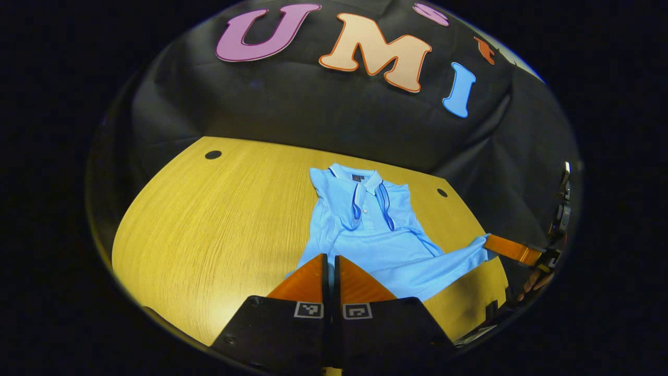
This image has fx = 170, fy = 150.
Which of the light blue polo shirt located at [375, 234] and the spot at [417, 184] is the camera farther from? The spot at [417, 184] sits farther back.
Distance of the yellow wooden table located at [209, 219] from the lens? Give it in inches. It's 9.6 inches away.
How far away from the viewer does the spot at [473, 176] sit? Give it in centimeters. About 51.7 centimeters.
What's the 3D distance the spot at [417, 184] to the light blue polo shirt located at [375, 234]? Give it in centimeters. roughly 34.1 centimeters
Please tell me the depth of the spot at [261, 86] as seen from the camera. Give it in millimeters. Approximately 370 millimeters.
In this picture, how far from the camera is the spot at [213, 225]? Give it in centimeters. 23.8 centimeters from the camera.
